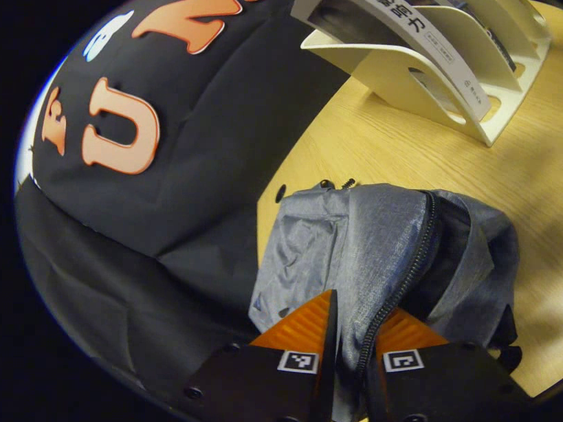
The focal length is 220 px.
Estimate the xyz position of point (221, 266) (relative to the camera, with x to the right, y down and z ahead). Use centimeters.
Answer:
(-27.6, 27.2, 92.8)

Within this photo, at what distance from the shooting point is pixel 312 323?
9.8 centimetres

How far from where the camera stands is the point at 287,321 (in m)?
0.101

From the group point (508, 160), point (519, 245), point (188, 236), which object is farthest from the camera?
point (188, 236)

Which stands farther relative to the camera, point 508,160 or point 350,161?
point 350,161

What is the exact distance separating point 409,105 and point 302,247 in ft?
0.836

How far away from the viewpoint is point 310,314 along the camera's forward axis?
0.107 m

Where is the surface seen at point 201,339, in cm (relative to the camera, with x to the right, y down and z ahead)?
(-29.8, 46.1, 57.1)

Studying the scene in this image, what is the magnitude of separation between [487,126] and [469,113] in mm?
57

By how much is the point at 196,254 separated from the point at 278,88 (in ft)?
2.607

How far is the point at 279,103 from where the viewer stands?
54.2 centimetres

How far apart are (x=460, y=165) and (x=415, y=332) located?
18.0cm

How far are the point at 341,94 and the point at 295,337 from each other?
59.8 cm

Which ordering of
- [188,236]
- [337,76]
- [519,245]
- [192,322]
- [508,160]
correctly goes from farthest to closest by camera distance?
[188,236] → [192,322] → [337,76] → [508,160] → [519,245]

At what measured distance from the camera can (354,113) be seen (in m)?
0.389

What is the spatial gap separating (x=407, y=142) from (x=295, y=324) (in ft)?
0.858

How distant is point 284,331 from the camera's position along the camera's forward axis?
0.301 feet

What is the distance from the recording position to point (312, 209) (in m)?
0.300

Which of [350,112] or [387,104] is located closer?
[387,104]

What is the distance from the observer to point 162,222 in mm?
769

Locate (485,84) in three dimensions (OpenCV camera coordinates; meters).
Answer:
(0.216, -0.169, 0.125)

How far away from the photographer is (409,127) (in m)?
0.236
